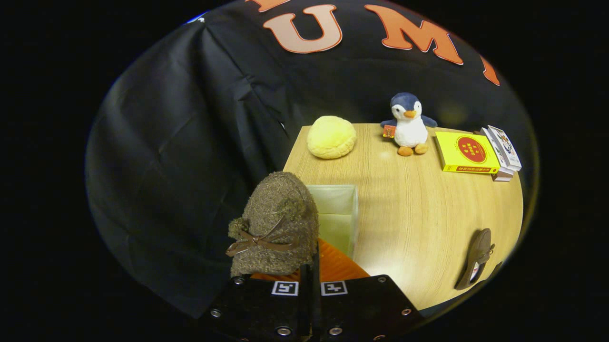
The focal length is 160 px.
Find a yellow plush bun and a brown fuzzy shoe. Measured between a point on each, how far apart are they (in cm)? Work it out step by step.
Yellow plush bun: at (331, 137), depth ≈ 45.7 cm
Brown fuzzy shoe: at (276, 226), depth ≈ 11.2 cm
Gap in the image plane ≈ 20.5 cm
Depth gap = 45.7 - 11.2 = 34.5 cm
Distance = sqrt(gap in the image plane^2 + depth gap^2) = sqrt(20.5^2 + 34.5^2) = 40.1 cm
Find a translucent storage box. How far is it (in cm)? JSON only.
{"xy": [341, 209], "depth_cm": 35.4}
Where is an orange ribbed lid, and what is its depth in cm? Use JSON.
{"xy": [340, 266], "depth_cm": 9.1}
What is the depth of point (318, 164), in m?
0.539
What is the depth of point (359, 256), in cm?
32.2
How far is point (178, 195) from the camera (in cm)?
41.8
